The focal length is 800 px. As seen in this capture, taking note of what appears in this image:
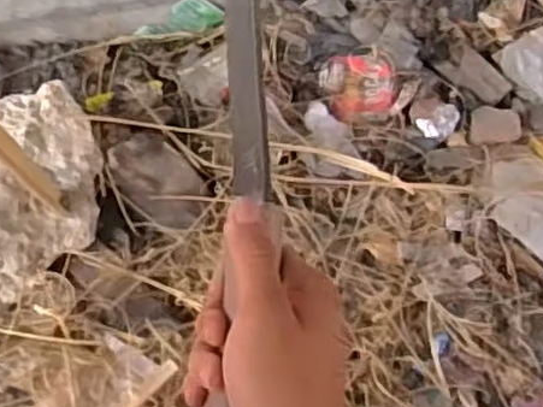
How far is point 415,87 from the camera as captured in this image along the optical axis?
3.414 ft

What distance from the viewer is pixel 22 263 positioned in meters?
0.841

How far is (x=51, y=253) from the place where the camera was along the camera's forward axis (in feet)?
2.826

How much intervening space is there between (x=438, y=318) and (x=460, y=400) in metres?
0.088

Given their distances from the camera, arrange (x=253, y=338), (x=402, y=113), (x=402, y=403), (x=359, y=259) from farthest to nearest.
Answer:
(x=402, y=113)
(x=359, y=259)
(x=402, y=403)
(x=253, y=338)

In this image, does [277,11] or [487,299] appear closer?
[487,299]

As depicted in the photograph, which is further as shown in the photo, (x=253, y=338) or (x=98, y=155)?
(x=98, y=155)

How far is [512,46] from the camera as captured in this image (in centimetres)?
103.8

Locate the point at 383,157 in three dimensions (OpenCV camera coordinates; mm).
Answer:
(137, -58, 993)

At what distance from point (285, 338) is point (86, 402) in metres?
0.486

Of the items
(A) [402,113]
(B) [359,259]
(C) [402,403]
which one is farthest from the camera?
(A) [402,113]

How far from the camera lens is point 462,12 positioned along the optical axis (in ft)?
3.489

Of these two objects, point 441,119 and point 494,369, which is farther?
point 441,119

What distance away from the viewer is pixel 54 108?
0.872m

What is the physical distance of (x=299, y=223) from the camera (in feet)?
3.090

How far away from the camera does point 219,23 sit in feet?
3.546

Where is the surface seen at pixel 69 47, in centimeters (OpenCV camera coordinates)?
(-26.8, -20.6, 102.8)

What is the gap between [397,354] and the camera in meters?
0.866

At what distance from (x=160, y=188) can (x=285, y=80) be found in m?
0.234

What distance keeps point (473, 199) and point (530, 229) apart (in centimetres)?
7.1

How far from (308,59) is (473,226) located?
29.2 centimetres

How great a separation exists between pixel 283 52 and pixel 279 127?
115 mm

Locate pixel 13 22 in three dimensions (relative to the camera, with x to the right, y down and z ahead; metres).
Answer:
(-0.332, -0.233, 0.991)
